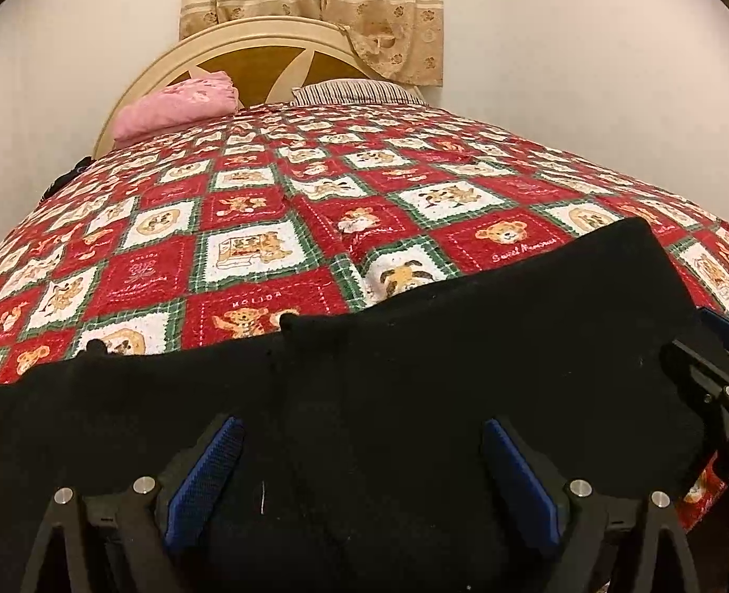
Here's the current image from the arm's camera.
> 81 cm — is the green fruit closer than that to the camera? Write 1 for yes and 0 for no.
I'd need a view that shows the green fruit, and this one doesn't.
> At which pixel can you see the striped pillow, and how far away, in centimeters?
x=357, y=91, 130.4 cm
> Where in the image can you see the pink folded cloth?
x=178, y=104
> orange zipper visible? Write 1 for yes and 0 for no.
0
